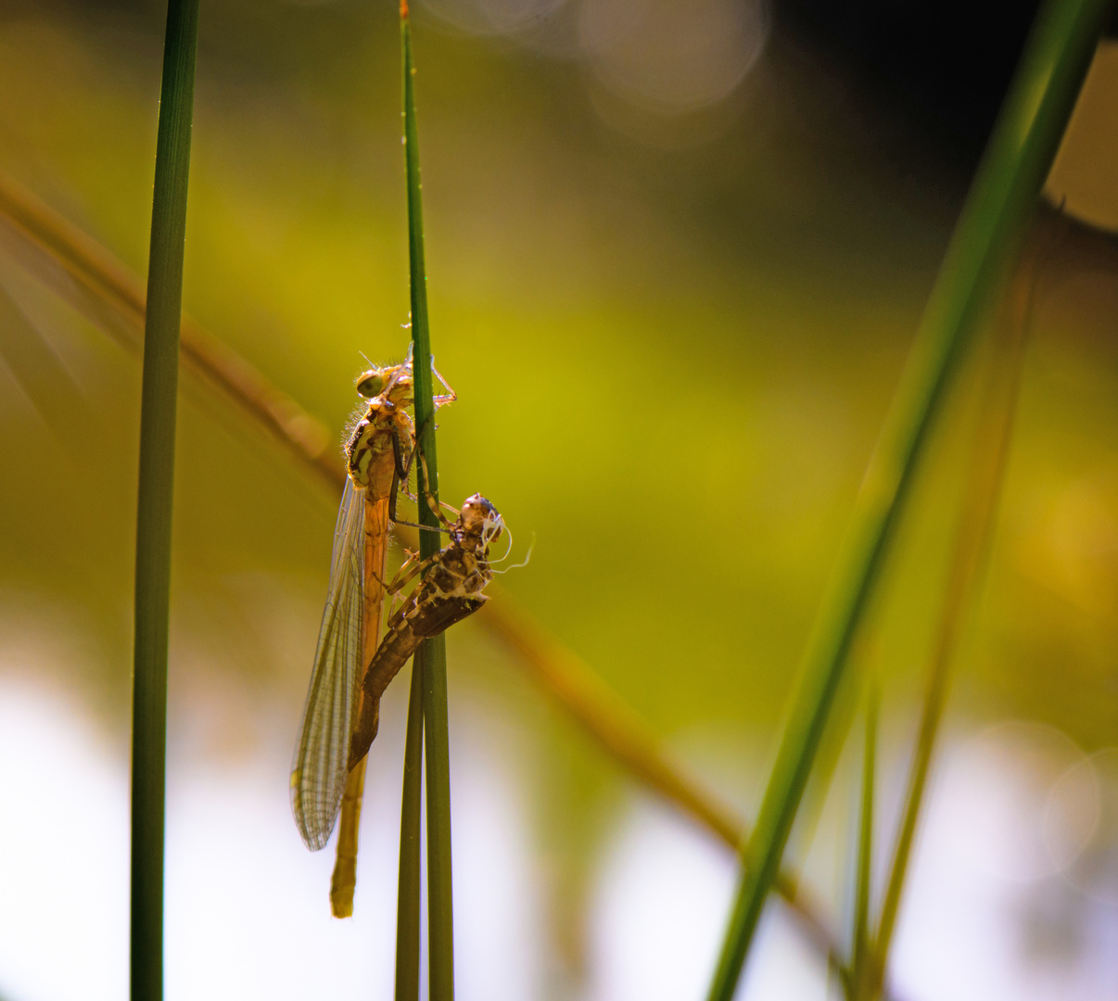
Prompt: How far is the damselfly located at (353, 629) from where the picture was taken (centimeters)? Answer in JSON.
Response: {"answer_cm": 6.1}

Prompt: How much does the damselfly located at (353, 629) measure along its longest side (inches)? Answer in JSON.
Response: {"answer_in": 1.3}

